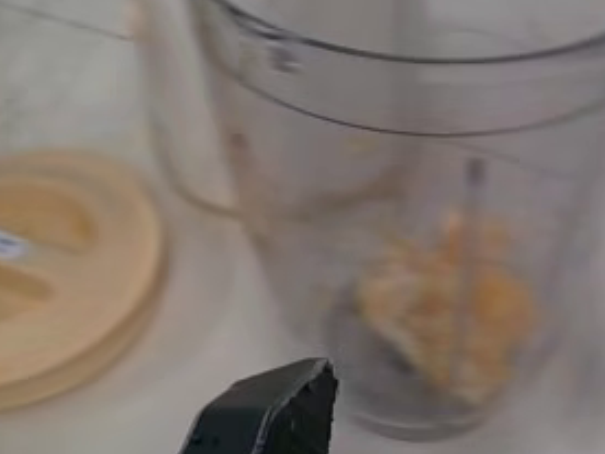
Say whether pixel (393, 321) sits closer to the lens than pixel (42, 321) does.
Answer: yep
Please determine how far apart pixel (71, 248) and pixel (42, 321) are.
Answer: 42 millimetres
which of pixel (16, 161) and pixel (437, 23) does the camera see from farther away
Answer: pixel (16, 161)
Where along the depth axis is pixel (71, 248), counting from the camera?
Answer: 382 millimetres
Say the depth of pixel (62, 185).
Answer: 413 millimetres
what is distance between pixel (90, 371) and pixel (393, 321)
Answer: 133 millimetres
how far away is pixel (437, 23) from pixel (62, 185)
Answer: 195 millimetres
Give me the range from the camera to pixel (90, 371).
Answer: 344 millimetres
